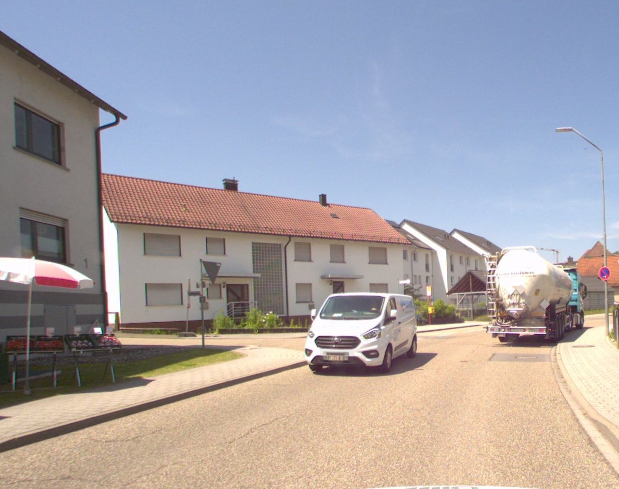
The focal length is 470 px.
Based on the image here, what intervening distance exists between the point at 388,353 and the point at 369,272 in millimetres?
24328

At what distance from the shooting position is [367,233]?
117 ft

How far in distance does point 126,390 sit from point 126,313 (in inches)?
787

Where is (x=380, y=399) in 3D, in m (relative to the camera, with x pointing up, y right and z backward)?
(-2.54, 1.16, -7.52)

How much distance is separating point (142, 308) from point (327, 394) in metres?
22.0

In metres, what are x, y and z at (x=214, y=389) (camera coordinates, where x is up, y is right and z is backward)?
(-2.66, -1.67, -9.10)

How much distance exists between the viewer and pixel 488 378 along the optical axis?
927 centimetres

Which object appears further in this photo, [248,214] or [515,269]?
[248,214]

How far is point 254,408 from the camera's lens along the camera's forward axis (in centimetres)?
741

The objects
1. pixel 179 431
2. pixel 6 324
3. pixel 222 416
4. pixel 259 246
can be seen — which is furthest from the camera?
pixel 259 246

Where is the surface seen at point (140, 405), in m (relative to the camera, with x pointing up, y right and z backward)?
(-2.39, -2.40, -7.57)

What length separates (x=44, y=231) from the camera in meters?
17.5

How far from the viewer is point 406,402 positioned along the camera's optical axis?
7.26 m

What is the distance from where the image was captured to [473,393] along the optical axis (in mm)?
7654

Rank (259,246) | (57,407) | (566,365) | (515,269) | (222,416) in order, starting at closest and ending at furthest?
1. (222,416)
2. (57,407)
3. (566,365)
4. (515,269)
5. (259,246)

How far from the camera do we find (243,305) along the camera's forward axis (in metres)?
30.9

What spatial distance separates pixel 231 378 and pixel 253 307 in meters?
21.3

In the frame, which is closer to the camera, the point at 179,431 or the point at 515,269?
the point at 179,431

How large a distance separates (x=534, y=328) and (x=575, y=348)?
2191mm

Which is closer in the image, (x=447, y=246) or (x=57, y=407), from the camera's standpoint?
(x=57, y=407)

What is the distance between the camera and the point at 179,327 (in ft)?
95.0

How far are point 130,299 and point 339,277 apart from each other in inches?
480

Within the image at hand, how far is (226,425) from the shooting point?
639 centimetres
